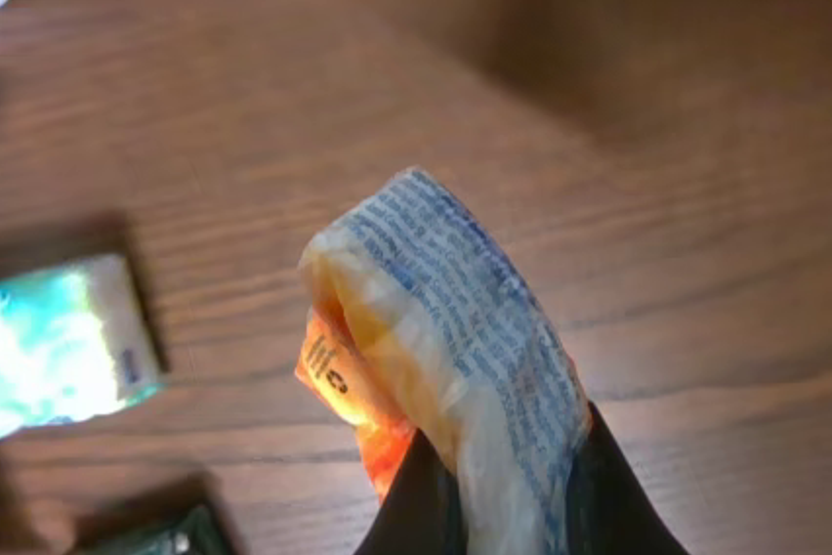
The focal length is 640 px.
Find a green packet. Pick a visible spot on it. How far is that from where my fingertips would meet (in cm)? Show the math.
Where the fingertips would meet: at (492, 464), depth: about 9.5 cm
Green packet: at (24, 350), depth: about 21.3 cm
Ahead = object depth - fingertip depth = 21.3 - 9.5 = 11.8 cm
Right of the fingertips: about -15.9 cm
Down from the fingertips: about 0.5 cm
Total distance = sqrt(ahead^2 + right^2 + down^2) = sqrt(11.8^2 + (-15.9)^2 + 0.5^2) = 19.8 cm
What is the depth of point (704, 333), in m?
0.220
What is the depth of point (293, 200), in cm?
22.7
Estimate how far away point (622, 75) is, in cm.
21.3
